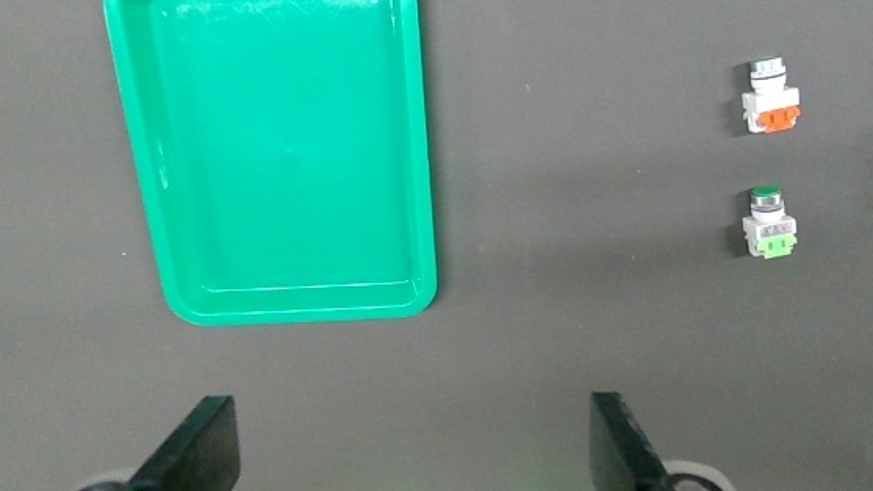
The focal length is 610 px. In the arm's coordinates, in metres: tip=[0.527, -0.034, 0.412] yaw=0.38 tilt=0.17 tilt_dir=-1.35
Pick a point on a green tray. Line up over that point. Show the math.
Green tray: pixel (279, 136)
Where the gripper would land: (454, 157)
Error right in the image: about -0.163 m
Error up in the image: about 0.023 m
Image right, in the arm's axes = (cos(yaw), sin(yaw)) = (cos(0.38), sin(0.38)) = (0.929, 0.371)
Image up, in the arm's axes = (-sin(yaw), cos(yaw)) = (-0.371, 0.929)
Move = error right * image right + error up * image up = -0.163 * (0.929, 0.371) + 0.023 * (-0.371, 0.929) = (-0.160, -0.039) m
Target = tip + move = (0.527, -0.034) + (-0.160, -0.039) = (0.367, -0.073) m
Length of the move = sqrt((-0.160)^2 + (-0.039)^2) = 0.165 m
Already lined up (within 0.02 m)? 0.165 >= 0.02, so no
